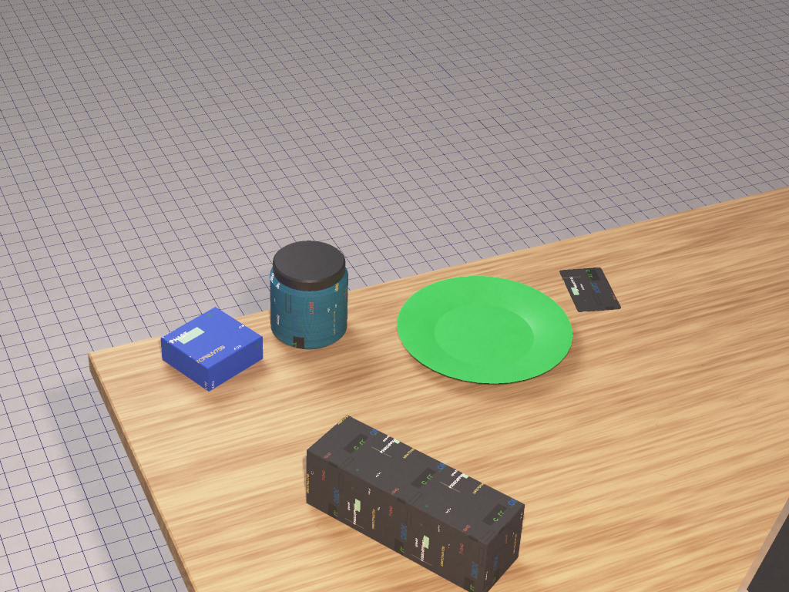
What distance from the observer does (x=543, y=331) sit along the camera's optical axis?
5.442ft

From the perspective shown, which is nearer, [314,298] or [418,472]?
[418,472]

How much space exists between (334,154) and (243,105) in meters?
0.350

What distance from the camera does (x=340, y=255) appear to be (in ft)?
5.285

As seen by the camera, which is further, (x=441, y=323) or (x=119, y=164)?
(x=119, y=164)

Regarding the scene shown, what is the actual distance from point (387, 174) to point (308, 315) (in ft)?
6.827

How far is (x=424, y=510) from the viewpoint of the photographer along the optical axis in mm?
1328

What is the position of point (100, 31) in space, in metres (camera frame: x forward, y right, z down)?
(4.231, -0.865, -0.779)

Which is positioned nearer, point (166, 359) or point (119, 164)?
point (166, 359)

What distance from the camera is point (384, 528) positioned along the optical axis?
4.509 feet

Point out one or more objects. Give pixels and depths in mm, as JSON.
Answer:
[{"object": "box", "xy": [414, 505], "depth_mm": 1333}, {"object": "card", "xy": [589, 290], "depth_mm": 1740}]

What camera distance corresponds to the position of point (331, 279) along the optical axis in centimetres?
157.9

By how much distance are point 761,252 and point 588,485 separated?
0.508 m

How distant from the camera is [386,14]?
4396 millimetres

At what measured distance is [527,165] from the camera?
3708 millimetres

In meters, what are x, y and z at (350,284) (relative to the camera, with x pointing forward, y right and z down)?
(3.257, -0.100, -0.025)

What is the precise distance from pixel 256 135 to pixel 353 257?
2.003 ft

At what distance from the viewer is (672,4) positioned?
4533 millimetres
